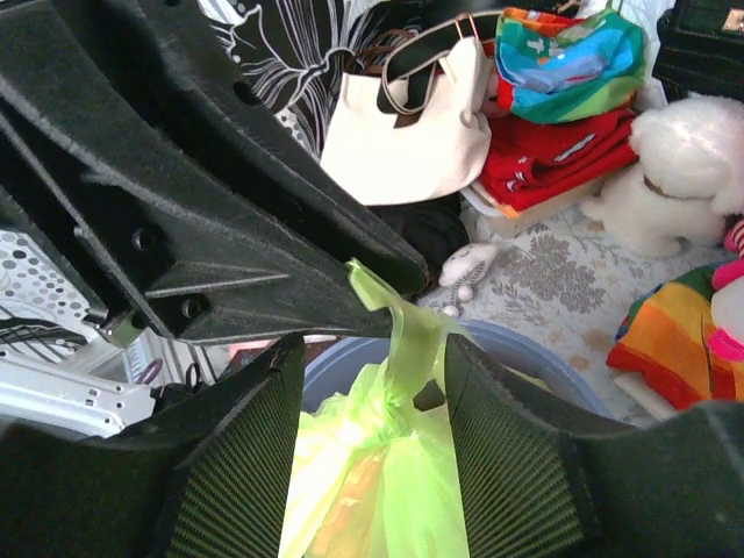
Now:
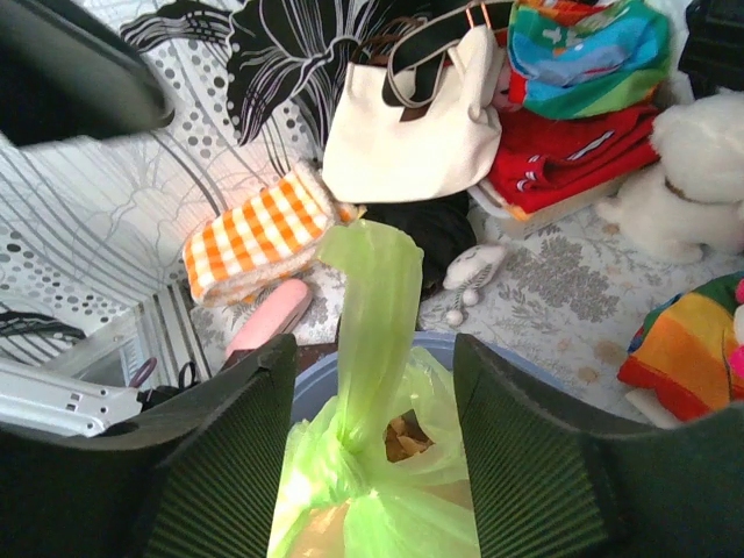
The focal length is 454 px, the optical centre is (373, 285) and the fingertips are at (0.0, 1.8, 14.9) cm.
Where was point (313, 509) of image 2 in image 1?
[363, 449]
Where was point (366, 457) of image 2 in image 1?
[406, 409]
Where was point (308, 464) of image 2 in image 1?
[357, 414]
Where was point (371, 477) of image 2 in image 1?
[411, 424]
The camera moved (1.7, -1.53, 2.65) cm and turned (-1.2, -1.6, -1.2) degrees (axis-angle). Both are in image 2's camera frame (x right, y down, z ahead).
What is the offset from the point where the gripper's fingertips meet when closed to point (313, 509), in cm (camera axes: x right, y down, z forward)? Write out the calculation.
Same point in image 1: (363, 449)
Lens distortion: small
With the camera's turn undone = (363, 449) rotated by (1.2, 1.6, 1.2) degrees = (372, 438)
Shift in y = 438 − 509 = -71 px
Pixels from centre = 438 − 285 = 153 px
Depth = (focal length × move down − pixels from centre × move ahead) ÷ shift = (454 × (-1.53) − 153 × 2.65) ÷ (-71) = (-694.62 − 405.45) ÷ (-71) = -1100.07 ÷ (-71) = 15.5 cm
Right of the camera = (x − centre x) × depth ÷ focal length = (313 − 373) × 15.5 ÷ 454 = -2.0 cm
Down from the camera = (y − centre y) × depth ÷ focal length = (509 − 285) × 15.5 ÷ 454 = 7.6 cm
From the fingertips = (right, down, depth) − fingertips = (-2.0, 7.6, 15.5) − (0.0, 1.8, 14.9) = (-2.0, 5.8, 0.6) cm
Between the fingers? no
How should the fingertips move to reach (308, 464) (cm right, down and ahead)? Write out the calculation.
Same point in image 1: (357, 414)
Lens distortion: small
With the camera's turn undone = (357, 414) rotated by (1.2, 1.6, 1.2) degrees = (367, 403)
Shift in y = 403 − 464 = -61 px
Pixels from centre = 403 − 285 = 118 px
Depth = (focal length × move down − pixels from centre × move ahead) ÷ shift = (454 × (-1.53) − 118 × 2.65) ÷ (-61) = (-694.62 − 312.7) ÷ (-61) = -1007.32 ÷ (-61) = 16.5 cm
Right of the camera = (x − centre x) × depth ÷ focal length = (308 − 373) × 16.5 ÷ 454 = -2.4 cm
Down from the camera = (y − centre y) × depth ÷ focal length = (464 − 285) × 16.5 ÷ 454 = 6.5 cm
From the fingertips = (right, down, depth) − fingertips = (-2.4, 6.5, 16.5) − (0.0, 1.8, 14.9) = (-2.4, 4.7, 1.6) cm
Between the fingers? no
